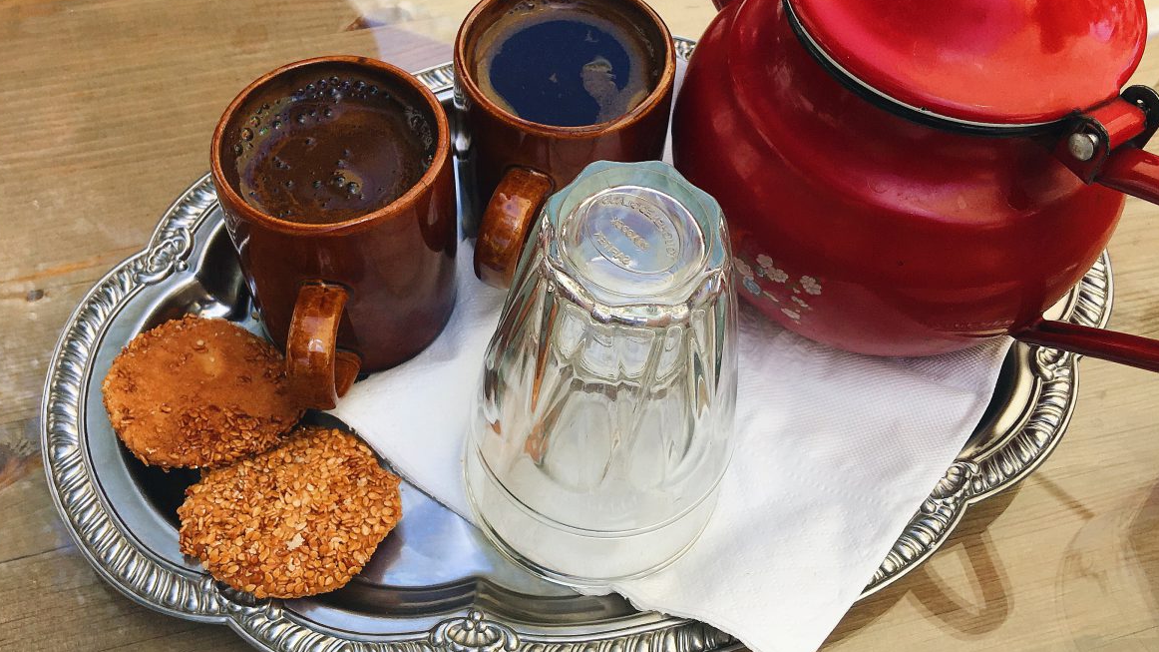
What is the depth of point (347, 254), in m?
0.396
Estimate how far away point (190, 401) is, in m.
0.413
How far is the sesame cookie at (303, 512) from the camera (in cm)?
39.0
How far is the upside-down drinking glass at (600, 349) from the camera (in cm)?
37.8
